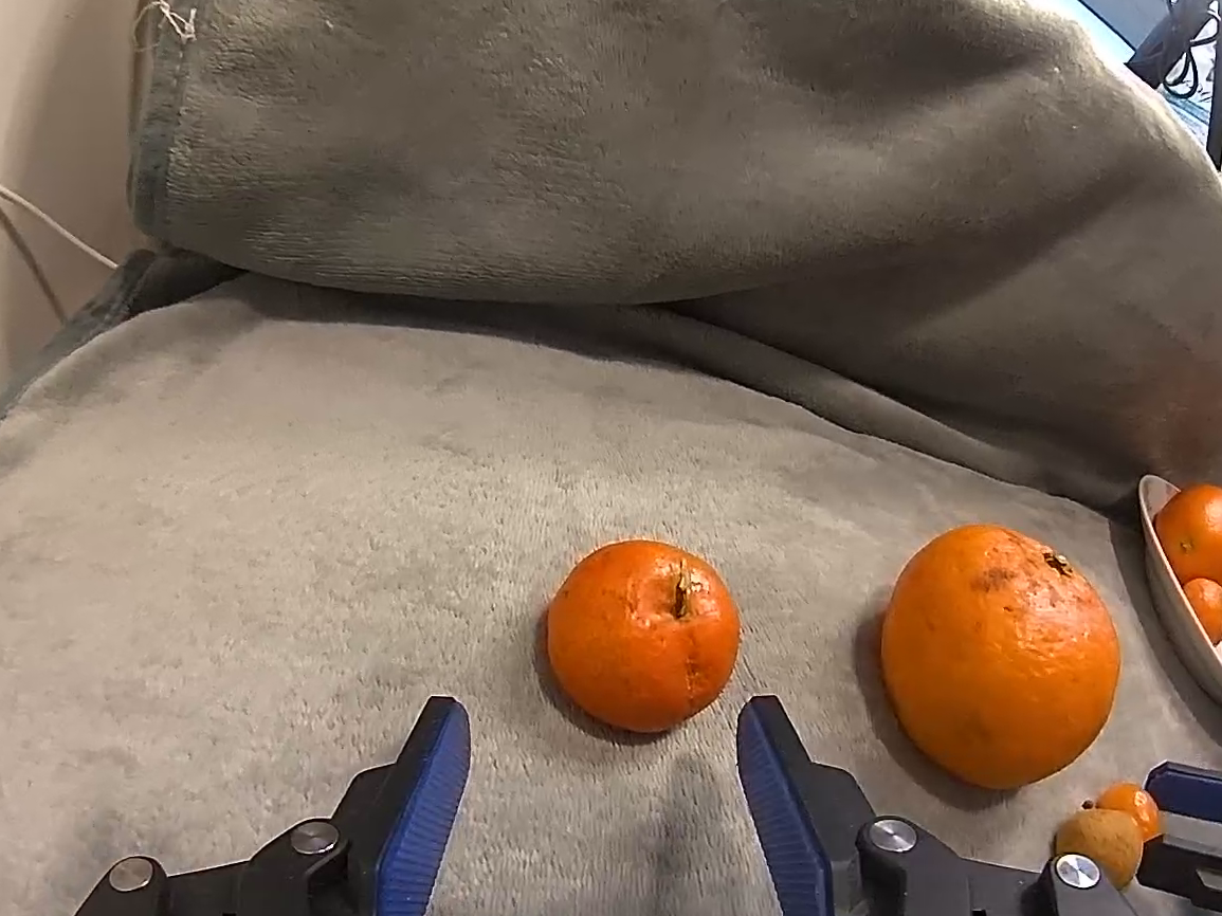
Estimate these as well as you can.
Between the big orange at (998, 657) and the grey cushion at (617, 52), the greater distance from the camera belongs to the grey cushion.
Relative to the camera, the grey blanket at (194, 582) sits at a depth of 12.7 cm.
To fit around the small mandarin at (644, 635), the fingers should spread 4.0 cm.
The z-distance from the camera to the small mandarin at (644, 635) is 12.5 cm.
